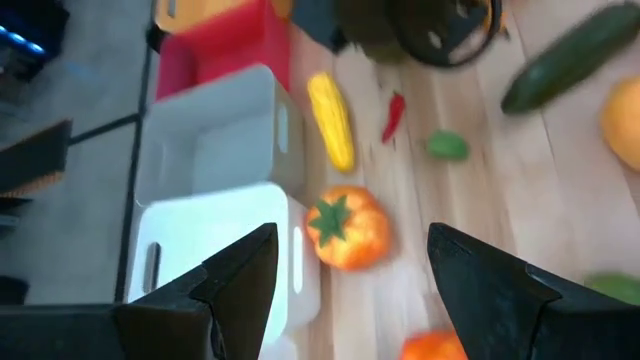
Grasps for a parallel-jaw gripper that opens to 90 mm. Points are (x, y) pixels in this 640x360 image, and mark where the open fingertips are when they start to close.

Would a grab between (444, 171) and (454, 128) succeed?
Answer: Yes

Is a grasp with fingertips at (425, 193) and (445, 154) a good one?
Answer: No

